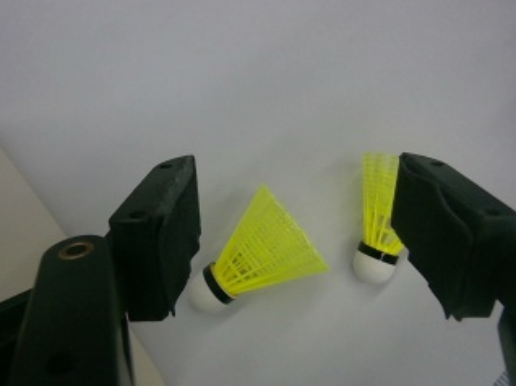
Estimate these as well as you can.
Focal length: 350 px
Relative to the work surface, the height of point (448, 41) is 0.000 meters.
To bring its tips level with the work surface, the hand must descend 0.140 meters.
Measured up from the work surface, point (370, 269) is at 0.023 meters.
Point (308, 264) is 0.046 meters above the work surface.
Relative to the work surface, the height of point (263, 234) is 0.041 meters.
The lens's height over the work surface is 0.242 meters.
